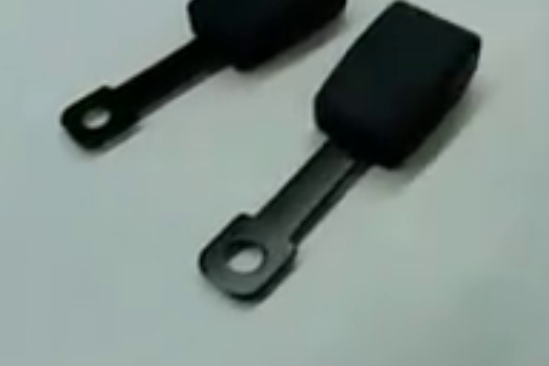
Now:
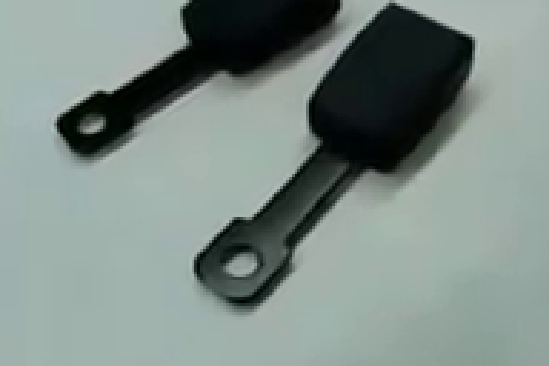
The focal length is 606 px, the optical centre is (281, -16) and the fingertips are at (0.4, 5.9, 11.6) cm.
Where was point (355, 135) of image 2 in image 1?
[361, 132]
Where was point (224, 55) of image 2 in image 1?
[230, 51]
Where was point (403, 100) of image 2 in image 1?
[409, 97]
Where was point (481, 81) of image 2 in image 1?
[487, 79]
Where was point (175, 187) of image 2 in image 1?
[180, 182]
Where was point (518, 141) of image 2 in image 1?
[524, 140]
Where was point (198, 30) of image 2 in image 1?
[204, 24]
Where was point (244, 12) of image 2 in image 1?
[250, 7]
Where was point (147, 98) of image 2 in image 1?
[152, 93]
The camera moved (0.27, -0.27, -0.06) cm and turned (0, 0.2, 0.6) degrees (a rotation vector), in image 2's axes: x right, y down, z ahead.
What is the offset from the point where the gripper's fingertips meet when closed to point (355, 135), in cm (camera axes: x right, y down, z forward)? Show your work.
Same point in image 1: (361, 132)
Lens distortion: small
With the camera's turn undone = (361, 132) rotated by (0, -0.2, -0.6) degrees = (360, 131)
Shift in x = 360 - 355 = 5 px, too small to triangulate
Depth ≈ 24.0 cm
Right of the camera = (x - centre x) * depth / focal length = (355 - 281) * 24.0 / 606 = 2.9 cm
Down from the camera = (y - centre y) * depth / focal length = (135 - (-16)) * 24.0 / 606 = 6.0 cm
Offset = (right, down, depth) - fingertips = (2.9, 6.0, 24.0) - (0.4, 5.9, 11.6) = (2.5, 0.1, 12.4) cm
Would the fingertips close on that exact spot? no
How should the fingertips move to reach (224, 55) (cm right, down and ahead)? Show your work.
Same point in image 1: (230, 51)
Lens distortion: small
With the camera's turn undone = (230, 51) rotated by (0, -0.2, -0.6) degrees = (229, 52)
Shift in x = 229 - 224 = 5 px, too small to triangulate
Depth ≈ 28.7 cm
Right of the camera = (x - centre x) * depth / focal length = (224 - 281) * 28.7 / 606 = -2.7 cm
Down from the camera = (y - centre y) * depth / focal length = (55 - (-16)) * 28.7 / 606 = 3.4 cm
Offset = (right, down, depth) - fingertips = (-2.7, 3.4, 28.7) - (0.4, 5.9, 11.6) = (-3.1, -2.5, 17.1) cm
Would the fingertips close on that exact spot? no
